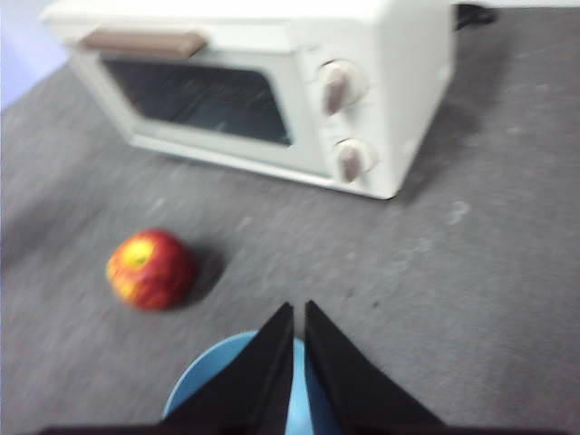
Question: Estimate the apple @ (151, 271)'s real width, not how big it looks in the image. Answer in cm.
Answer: 7.6 centimeters

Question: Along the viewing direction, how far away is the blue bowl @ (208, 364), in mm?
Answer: 298 millimeters

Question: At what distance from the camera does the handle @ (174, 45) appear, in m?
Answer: 0.321 meters

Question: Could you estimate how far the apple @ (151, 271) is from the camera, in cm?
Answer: 35.5 centimeters

